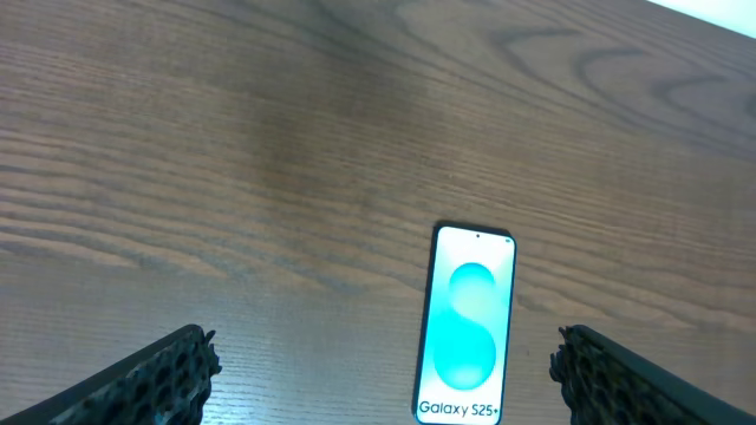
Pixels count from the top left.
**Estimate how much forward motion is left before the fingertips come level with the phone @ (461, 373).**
5.8 in

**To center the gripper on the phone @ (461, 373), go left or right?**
Right

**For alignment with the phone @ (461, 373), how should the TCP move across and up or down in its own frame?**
2.5 in to the right / 6.9 in down

